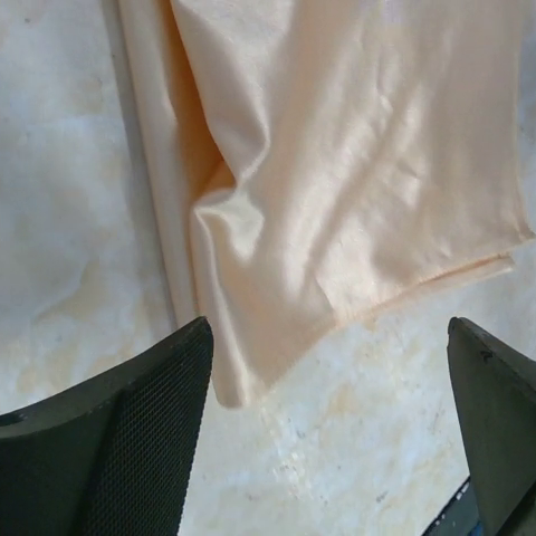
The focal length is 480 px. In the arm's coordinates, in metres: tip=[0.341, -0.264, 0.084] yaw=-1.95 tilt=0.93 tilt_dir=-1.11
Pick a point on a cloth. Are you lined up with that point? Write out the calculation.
Cloth: at (327, 108)
Going straight down, the gripper lands at: (234, 292)
Gap right in the image ≈ 0.058 m
Gap up in the image ≈ 0.074 m
Image right, in the arm's axes = (cos(yaw), sin(yaw)) = (cos(-1.95), sin(-1.95)) = (-0.370, -0.929)
Image up, in the arm's axes = (-sin(yaw), cos(yaw)) = (0.929, -0.370)
Move = gap right × image right + gap up × image up = 0.058 × (-0.370, -0.929) + 0.074 × (0.929, -0.370) = (0.047, -0.081) m
Goal = tip + move = (0.341, -0.264) + (0.047, -0.081) = (0.388, -0.345) m
Distance to move = √(0.047² + (-0.081)²) = 0.094 m
Lined up (within 0.02 m)? 0.094 ≥ 0.02, so no
